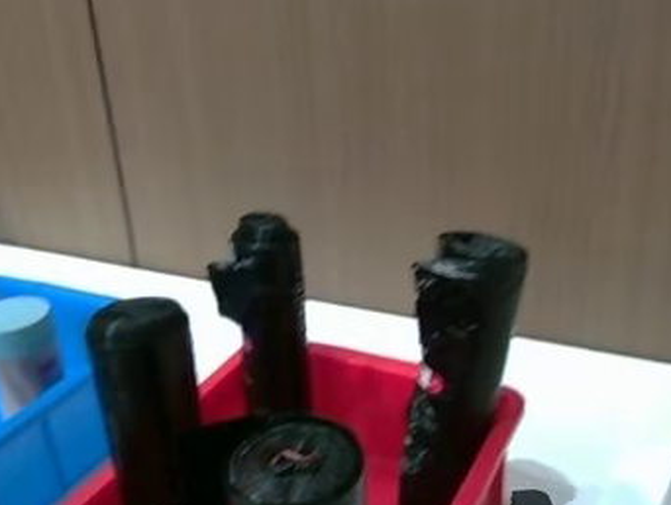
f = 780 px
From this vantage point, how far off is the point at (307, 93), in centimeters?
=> 62.8 centimeters
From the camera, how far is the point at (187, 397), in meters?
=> 0.343 meters
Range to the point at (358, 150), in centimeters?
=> 62.8 centimeters
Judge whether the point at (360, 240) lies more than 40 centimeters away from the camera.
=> yes
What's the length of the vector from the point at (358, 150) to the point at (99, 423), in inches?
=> 11.4 inches
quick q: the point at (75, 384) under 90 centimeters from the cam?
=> yes
